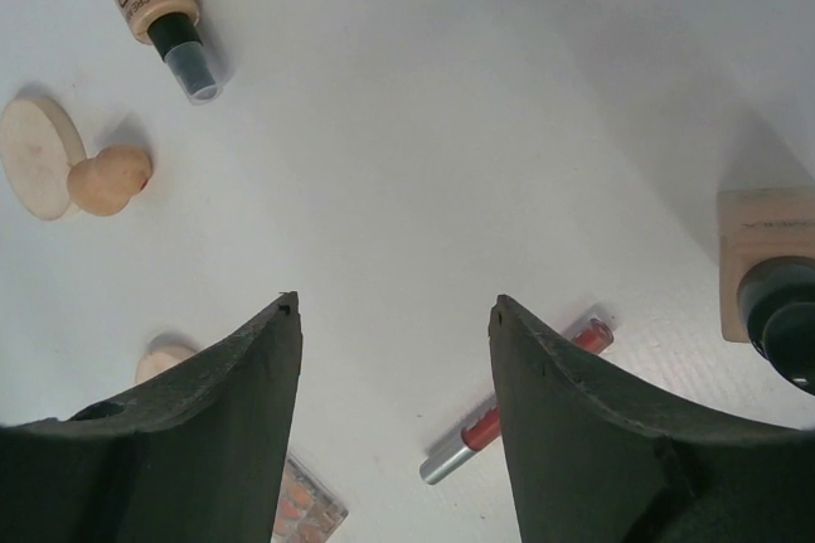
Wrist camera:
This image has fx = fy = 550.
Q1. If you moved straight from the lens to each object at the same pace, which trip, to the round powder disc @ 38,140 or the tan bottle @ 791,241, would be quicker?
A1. the tan bottle

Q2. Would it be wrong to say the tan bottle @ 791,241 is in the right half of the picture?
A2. no

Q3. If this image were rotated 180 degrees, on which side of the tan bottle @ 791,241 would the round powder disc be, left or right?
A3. right

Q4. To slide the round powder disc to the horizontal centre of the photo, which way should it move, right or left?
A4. right

